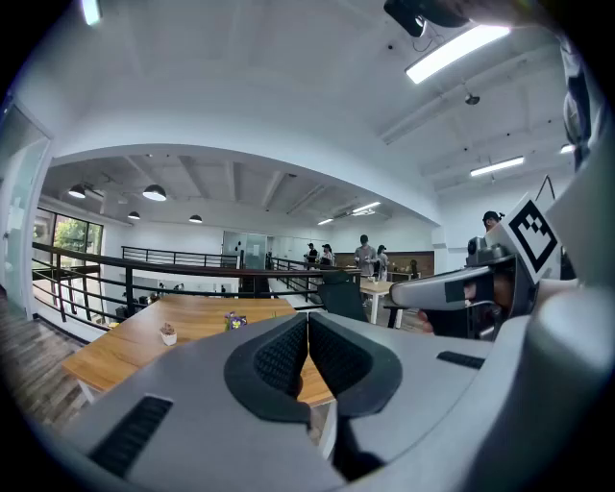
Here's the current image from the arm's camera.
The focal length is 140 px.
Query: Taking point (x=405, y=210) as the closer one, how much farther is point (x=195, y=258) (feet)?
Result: 6.0
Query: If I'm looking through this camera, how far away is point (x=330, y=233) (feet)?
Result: 19.6
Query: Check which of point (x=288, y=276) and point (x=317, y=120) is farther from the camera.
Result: point (x=317, y=120)
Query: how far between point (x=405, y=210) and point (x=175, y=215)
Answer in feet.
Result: 22.4
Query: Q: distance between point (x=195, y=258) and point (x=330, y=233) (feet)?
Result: 17.5
